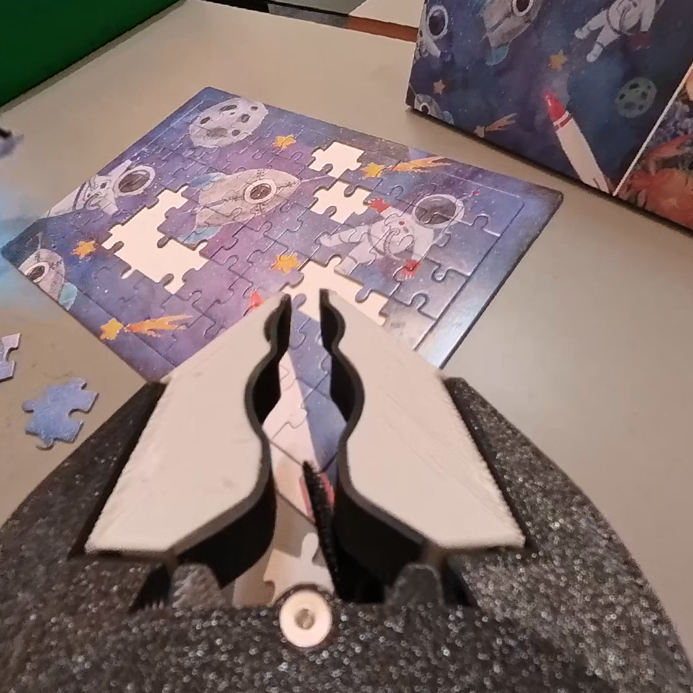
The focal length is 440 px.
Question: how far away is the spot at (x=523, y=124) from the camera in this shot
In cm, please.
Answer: The camera is 25.8 cm from the spot at (x=523, y=124).

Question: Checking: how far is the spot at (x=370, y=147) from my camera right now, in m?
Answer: That's 0.292 m.

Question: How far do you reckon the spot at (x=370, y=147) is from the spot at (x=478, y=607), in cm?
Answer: It comes to 28.7 cm.

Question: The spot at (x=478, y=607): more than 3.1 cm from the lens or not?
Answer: yes

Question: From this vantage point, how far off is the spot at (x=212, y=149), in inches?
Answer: Roughly 12.4 in from the viewpoint.

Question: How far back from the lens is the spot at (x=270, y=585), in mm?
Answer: The camera is 167 mm from the spot at (x=270, y=585).

